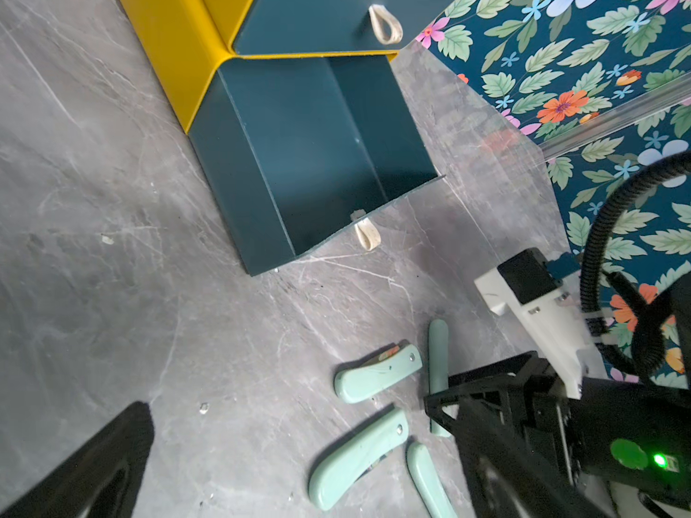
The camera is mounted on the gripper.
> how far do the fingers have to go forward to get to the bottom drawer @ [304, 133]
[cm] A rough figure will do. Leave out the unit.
23
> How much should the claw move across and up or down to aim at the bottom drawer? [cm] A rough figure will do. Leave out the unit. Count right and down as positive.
(0, -4)
